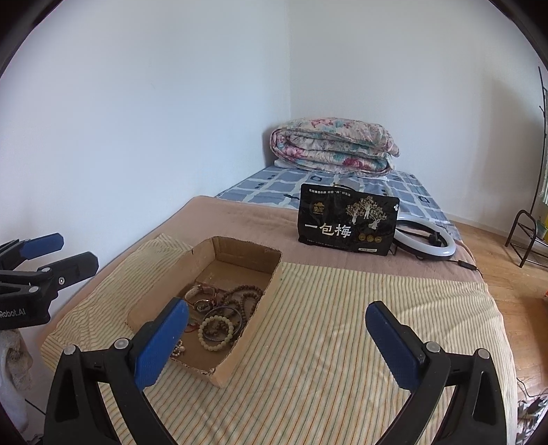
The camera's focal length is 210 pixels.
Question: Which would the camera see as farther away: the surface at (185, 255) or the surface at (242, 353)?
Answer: surface at (185, 255)

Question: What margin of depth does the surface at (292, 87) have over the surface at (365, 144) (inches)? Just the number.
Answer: 15.8

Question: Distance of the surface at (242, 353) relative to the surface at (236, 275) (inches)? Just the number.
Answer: 6.8

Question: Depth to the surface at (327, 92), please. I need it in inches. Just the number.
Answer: 54.4

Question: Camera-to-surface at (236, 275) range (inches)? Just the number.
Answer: 16.3

